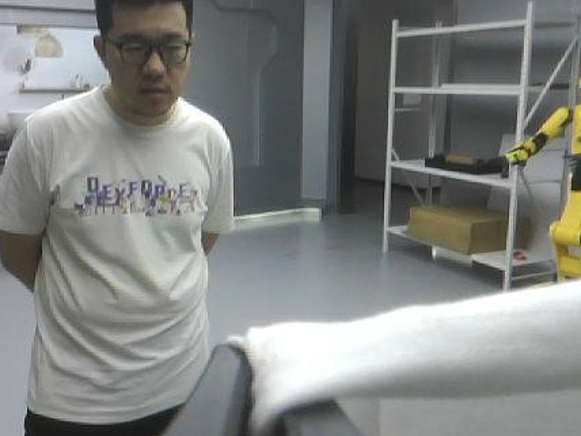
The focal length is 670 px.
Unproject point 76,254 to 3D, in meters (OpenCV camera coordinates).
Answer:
(-0.389, 0.067, 1.207)

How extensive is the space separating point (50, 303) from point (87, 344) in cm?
10.3

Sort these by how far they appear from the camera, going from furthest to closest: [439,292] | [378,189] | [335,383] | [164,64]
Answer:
[378,189], [439,292], [164,64], [335,383]

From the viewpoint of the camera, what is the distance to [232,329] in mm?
4069

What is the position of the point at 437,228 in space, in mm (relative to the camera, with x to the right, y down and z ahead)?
(1187, 87, 5497)

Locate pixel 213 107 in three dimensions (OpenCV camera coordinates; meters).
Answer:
(-0.728, -1.046, 6.329)

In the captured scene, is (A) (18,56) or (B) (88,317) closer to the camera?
(B) (88,317)

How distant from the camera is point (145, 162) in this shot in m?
1.235

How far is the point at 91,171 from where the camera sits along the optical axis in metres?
1.182

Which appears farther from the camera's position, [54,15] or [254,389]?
[54,15]

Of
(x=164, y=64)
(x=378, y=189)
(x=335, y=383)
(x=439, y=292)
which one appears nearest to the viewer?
(x=335, y=383)

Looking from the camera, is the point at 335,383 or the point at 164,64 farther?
the point at 164,64

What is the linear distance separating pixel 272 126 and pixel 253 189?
659mm

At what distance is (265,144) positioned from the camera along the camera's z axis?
263.19 inches

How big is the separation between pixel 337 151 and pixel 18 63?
311.6 centimetres

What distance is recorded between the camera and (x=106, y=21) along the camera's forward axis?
1111 mm

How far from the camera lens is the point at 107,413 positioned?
1284mm

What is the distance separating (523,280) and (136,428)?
13.931ft

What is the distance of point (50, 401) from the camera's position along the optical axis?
1265 millimetres

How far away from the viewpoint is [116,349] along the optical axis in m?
1.269

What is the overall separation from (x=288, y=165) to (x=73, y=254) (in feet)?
18.705

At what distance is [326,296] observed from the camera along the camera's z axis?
4.657 metres

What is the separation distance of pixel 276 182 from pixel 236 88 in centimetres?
102.5
